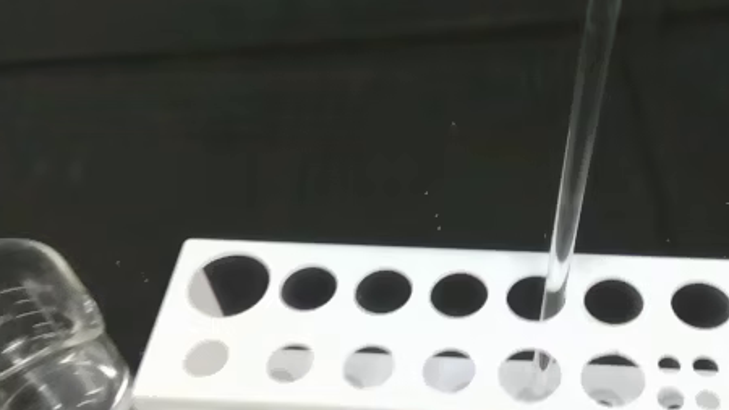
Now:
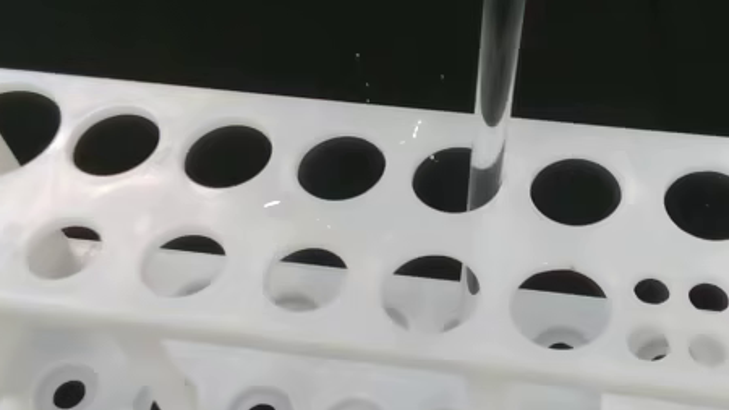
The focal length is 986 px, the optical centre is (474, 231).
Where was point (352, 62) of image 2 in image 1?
[423, 202]
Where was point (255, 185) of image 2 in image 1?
[405, 310]
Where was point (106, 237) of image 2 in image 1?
[315, 351]
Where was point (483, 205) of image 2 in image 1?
[555, 314]
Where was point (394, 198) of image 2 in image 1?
[497, 313]
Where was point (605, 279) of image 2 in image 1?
[638, 359]
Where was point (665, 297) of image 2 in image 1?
[677, 368]
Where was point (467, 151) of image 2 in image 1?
[541, 279]
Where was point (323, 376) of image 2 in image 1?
out of view
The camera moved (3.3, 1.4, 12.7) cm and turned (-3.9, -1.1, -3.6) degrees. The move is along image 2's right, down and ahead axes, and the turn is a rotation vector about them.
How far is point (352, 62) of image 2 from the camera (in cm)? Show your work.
Same point in image 1: (423, 202)
Lens distortion: small
With the camera's turn undone = (423, 202) rotated by (3.9, 1.1, 3.6) degrees = (446, 132)
Parallax in x = 446 − 352 = 94 px
Pixels from centre = 446 − 474 = -28 px
Depth = (focal length × move right − pixels from centre × move ahead) ÷ parallax = (986 × 3.3 − (-28) × 12.7) ÷ 94 = (3253.8 − (-355.6)) ÷ 94 = 3609.4 ÷ 94 = 38.4 cm
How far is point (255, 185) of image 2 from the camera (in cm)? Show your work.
Same point in image 1: (405, 310)
Lens distortion: small
With the camera's turn undone = (405, 310) rotated by (3.9, 1.1, 3.6) degrees = (421, 239)
Parallax in x = 421 − 255 = 166 px
Pixels from centre = 421 − 474 = -53 px
Depth = (focal length × move right − pixels from centre × move ahead) ÷ parallax = (986 × 3.3 − (-53) × 12.7) ÷ 166 = (3253.8 − (-673.1)) ÷ 166 = 3926.9 ÷ 166 = 23.7 cm
